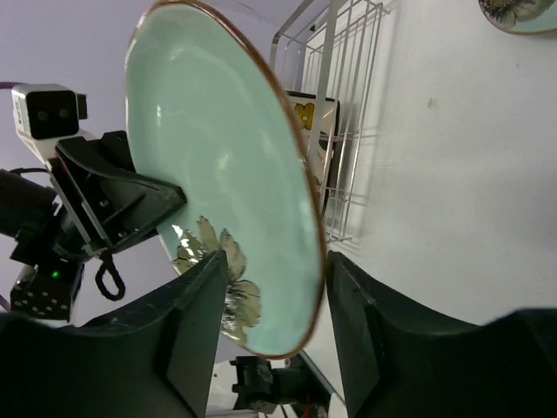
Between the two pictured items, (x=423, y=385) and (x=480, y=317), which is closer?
(x=423, y=385)

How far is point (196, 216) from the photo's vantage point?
9.14 inches

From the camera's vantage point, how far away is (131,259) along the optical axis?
80.7 centimetres

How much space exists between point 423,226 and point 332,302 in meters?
0.32

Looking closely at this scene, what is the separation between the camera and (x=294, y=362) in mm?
690

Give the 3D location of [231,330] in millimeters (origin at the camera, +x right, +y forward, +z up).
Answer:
(-26, 202, -73)

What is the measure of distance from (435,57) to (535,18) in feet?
0.44

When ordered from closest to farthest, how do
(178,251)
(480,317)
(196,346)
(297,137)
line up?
(196,346) → (297,137) → (178,251) → (480,317)

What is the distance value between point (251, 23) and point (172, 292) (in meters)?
0.90

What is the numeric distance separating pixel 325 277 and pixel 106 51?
831 mm

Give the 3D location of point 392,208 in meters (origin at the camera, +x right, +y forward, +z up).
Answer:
(0.159, 0.467, -0.001)

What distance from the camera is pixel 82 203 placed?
28.0 centimetres

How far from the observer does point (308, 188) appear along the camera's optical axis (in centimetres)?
12.2

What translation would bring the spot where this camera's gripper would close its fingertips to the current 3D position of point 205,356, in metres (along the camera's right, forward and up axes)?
(-0.021, -0.045, -0.025)

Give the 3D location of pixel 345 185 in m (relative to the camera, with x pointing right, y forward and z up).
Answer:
(0.122, 0.593, 0.039)

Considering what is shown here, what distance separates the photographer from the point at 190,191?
232mm

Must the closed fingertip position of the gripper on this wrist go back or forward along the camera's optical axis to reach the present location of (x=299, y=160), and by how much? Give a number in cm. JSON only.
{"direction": "back", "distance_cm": 2.9}

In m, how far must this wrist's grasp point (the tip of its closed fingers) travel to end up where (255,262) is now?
0.03

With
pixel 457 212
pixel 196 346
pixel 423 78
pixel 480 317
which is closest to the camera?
pixel 196 346

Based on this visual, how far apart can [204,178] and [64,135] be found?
17.9 cm

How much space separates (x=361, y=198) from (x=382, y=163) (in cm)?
7.0

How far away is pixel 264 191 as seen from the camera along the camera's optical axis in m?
0.15

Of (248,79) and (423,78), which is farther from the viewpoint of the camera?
(423,78)

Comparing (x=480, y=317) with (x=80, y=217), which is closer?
(x=80, y=217)

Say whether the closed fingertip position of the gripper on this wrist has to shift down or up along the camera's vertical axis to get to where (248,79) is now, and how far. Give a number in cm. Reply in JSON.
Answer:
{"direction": "up", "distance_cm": 7.1}

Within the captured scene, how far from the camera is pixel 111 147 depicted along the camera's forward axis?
0.29m

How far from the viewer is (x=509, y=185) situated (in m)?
0.31
